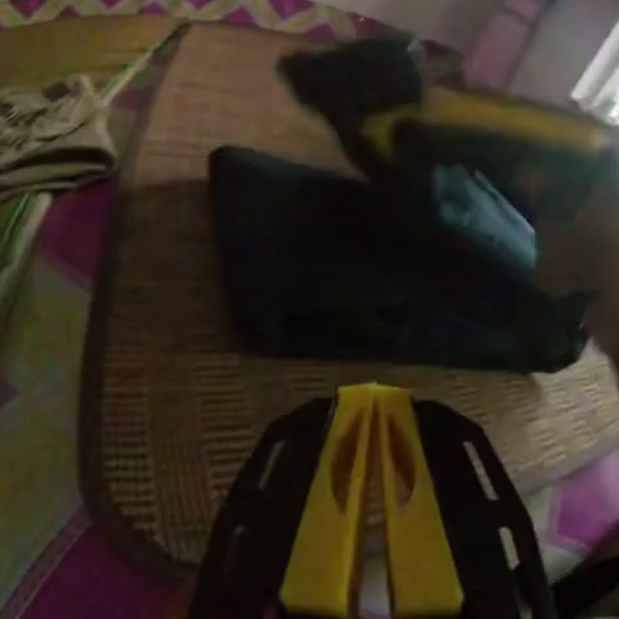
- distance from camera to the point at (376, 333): 12.2 in
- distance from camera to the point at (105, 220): 15.1 in
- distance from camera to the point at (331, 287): 12.3 in
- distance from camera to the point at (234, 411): 10.1 in
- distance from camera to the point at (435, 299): 12.9 in
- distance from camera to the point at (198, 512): 7.8 in
